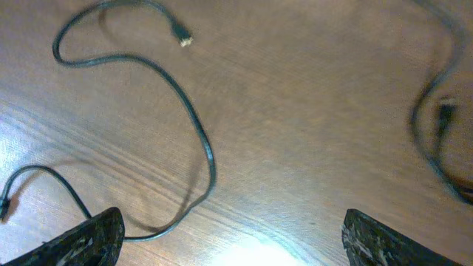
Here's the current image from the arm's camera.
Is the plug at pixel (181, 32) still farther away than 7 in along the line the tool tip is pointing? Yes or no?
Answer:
yes
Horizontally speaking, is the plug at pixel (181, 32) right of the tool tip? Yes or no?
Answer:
no
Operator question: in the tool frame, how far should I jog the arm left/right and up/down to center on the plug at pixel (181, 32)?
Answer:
left 2.6 in, up 2.4 in
